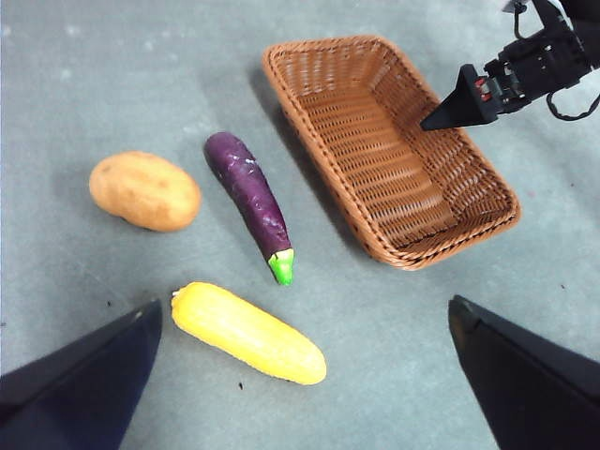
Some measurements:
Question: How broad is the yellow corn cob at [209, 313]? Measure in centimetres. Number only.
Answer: 4.0

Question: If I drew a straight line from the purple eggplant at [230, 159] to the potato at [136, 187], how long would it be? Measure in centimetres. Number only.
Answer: 9.6

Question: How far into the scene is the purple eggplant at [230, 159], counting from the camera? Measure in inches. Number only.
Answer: 16.2

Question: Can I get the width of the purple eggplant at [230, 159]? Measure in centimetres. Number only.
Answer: 3.5

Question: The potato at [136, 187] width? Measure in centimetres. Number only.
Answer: 6.1

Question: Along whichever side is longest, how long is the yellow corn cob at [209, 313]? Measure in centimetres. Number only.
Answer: 13.6

